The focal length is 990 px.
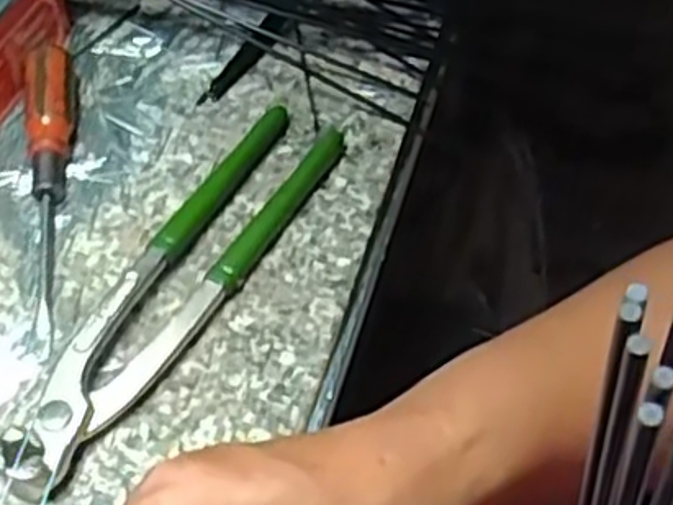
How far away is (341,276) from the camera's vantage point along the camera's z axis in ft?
1.38

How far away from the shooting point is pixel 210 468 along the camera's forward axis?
277 mm

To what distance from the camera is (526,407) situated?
31.8 cm

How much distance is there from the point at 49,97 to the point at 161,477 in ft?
0.76

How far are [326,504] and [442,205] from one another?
0.60 m

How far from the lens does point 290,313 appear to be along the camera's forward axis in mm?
408

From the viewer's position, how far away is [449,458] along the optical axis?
300mm

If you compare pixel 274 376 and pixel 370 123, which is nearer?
pixel 274 376

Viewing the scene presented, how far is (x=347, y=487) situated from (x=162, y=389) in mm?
127

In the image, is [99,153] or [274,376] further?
[99,153]

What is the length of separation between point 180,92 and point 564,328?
0.23 meters

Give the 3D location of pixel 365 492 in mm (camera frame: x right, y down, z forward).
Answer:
(8, 65, 280)

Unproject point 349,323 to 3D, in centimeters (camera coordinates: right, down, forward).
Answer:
(0.5, 2.8, 41.0)

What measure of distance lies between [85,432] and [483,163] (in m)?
0.60

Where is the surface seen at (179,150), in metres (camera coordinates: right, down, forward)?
(-0.074, -0.048, 0.463)

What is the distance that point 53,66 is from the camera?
45.8 centimetres

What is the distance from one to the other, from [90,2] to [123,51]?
0.05 m

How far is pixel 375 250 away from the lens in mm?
438

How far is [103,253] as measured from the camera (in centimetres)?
42.5

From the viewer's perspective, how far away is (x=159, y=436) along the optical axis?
1.231 feet
